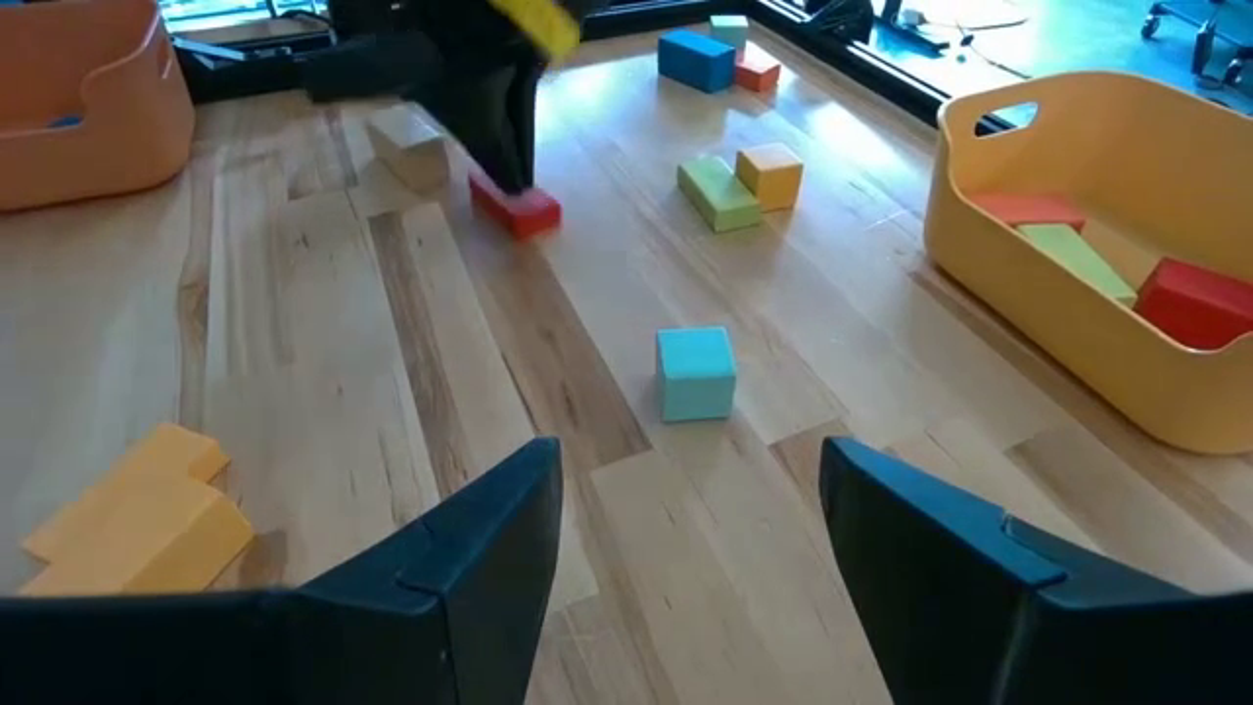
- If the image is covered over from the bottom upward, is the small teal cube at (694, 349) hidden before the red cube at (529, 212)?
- Yes.
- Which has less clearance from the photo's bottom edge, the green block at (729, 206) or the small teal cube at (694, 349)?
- The small teal cube.
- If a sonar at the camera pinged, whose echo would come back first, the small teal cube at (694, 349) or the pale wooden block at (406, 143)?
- The small teal cube.
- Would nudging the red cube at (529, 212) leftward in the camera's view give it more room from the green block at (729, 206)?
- Yes.
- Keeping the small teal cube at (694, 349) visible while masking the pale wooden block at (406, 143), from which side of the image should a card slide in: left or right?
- Left.
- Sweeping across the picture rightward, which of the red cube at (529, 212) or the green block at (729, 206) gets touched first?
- The red cube.
